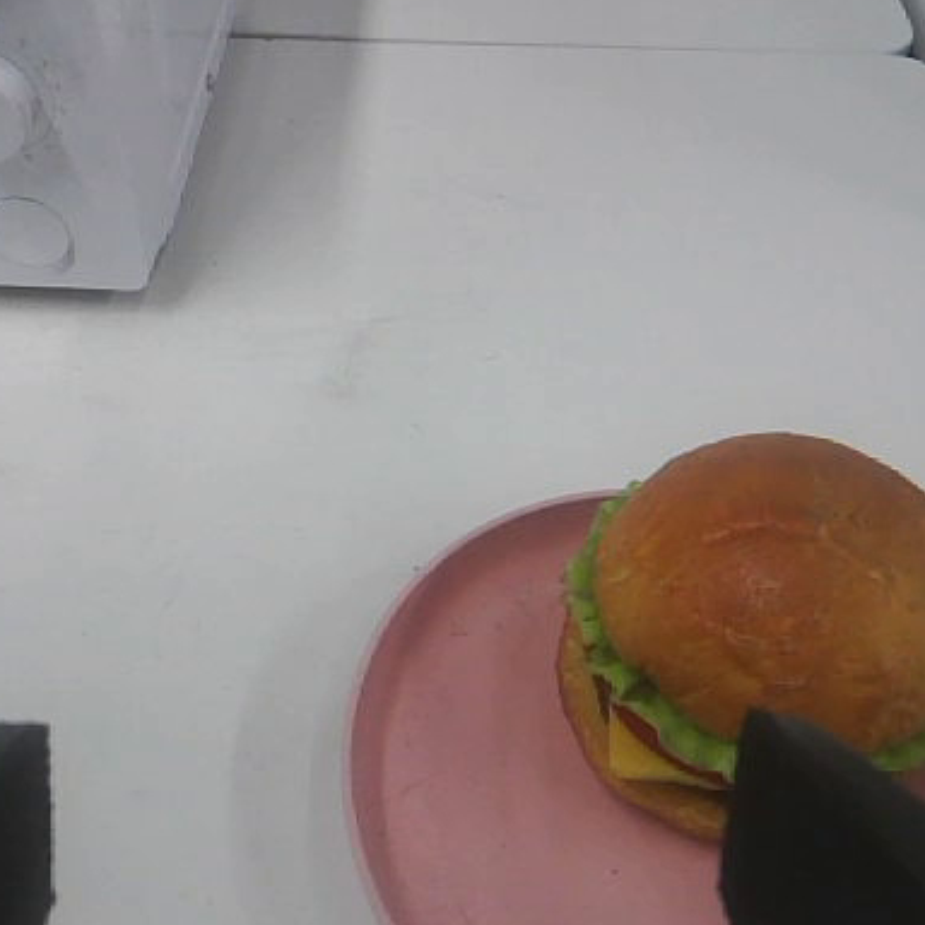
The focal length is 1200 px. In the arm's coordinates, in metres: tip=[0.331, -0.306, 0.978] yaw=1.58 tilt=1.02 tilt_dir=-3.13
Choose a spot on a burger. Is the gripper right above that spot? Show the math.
Burger: pixel (776, 608)
Where the gripper would land: below the picture
Offset right in the picture ~ 0.103 m
Offset up in the picture ~ 0.116 m
Picture right, in the arm's axes = (cos(yaw), sin(yaw)) = (cos(1.58), sin(1.58)) = (-0.009, 1.000)
Picture up, in the arm's axes = (-sin(yaw), cos(yaw)) = (-1.000, -0.009)
Move = offset right * picture right + offset up * picture up = 0.103 * (-0.009, 1.000) + 0.116 * (-1.000, -0.009) = (-0.117, 0.102) m
Goal = tip + move = (0.331, -0.306) + (-0.117, 0.102) = (0.214, -0.204) m
Distance to move = sqrt((-0.117)**2 + 0.102**2) = 0.155 m
Lined up (within 0.02 m)? 0.155 >= 0.02, so no
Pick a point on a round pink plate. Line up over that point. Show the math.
Round pink plate: pixel (487, 878)
Where the gripper would land: below the picture
Offset right in the picture ~ 0.033 m
Offset up in the picture ~ 0.081 m
Picture right, in the arm's axes = (cos(yaw), sin(yaw)) = (cos(1.58), sin(1.58)) = (-0.009, 1.000)
Picture up, in the arm's axes = (-sin(yaw), cos(yaw)) = (-1.000, -0.009)
Move = offset right * picture right + offset up * picture up = 0.033 * (-0.009, 1.000) + 0.081 * (-1.000, -0.009) = (-0.081, 0.032) m
Goal = tip + move = (0.331, -0.306) + (-0.081, 0.032) = (0.250, -0.274) m
Distance to move = sqrt((-0.081)**2 + 0.032**2) = 0.087 m
Lined up to begin with (within 0.02 m)? 0.087 >= 0.02, so no
